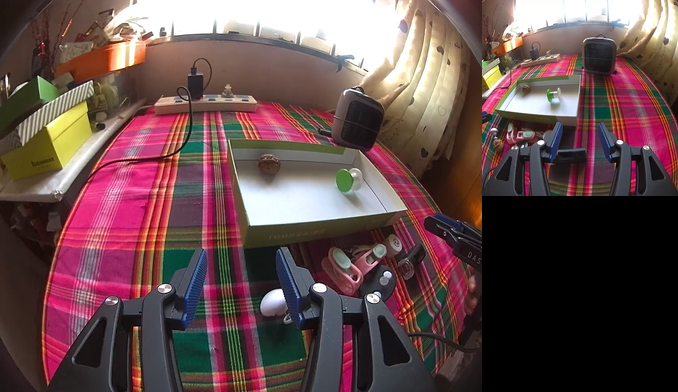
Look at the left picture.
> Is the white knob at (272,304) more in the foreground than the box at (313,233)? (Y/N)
Y.
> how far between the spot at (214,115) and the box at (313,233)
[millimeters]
342 millimeters.
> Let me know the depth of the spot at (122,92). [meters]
0.381 meters.
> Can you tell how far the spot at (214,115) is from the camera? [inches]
15.2 inches.
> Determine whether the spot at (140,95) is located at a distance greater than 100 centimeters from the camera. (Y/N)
N.
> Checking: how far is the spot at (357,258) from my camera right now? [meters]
0.158 meters.
